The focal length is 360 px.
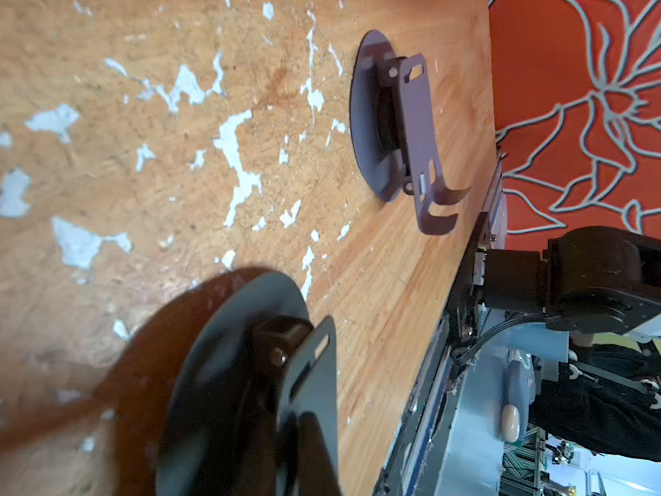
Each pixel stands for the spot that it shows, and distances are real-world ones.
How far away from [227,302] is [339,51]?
12.0 centimetres

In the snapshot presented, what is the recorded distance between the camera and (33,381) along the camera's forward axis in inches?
2.57

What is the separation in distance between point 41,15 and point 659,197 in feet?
2.321

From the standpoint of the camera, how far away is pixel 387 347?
0.234m

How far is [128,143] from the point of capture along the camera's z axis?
7.8 centimetres

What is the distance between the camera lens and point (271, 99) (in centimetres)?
12.3

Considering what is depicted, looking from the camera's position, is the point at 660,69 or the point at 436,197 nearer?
the point at 436,197

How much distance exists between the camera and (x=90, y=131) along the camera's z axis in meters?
0.070

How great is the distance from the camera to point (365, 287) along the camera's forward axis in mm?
201

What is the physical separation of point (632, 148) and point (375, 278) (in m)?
0.518

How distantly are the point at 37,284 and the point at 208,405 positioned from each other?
48mm

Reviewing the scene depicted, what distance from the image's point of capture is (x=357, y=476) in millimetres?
210

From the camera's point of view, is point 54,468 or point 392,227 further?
point 392,227

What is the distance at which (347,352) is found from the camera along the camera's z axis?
18.6cm

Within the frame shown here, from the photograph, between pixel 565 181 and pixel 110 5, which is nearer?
pixel 110 5

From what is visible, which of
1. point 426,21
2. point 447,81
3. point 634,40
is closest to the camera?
point 426,21

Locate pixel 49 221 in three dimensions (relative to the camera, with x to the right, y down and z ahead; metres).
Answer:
(-0.055, -0.005, 0.065)

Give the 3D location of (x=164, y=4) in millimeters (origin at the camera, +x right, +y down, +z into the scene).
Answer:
(-41, -57, 83)

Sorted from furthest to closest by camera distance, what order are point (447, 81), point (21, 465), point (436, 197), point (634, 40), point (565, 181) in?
point (565, 181) → point (634, 40) → point (447, 81) → point (436, 197) → point (21, 465)

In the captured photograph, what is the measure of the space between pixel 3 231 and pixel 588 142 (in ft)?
2.158

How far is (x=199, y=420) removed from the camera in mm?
88

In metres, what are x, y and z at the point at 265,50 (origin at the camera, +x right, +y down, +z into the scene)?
(-0.022, -0.063, 0.118)

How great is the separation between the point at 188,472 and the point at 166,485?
0.014 meters
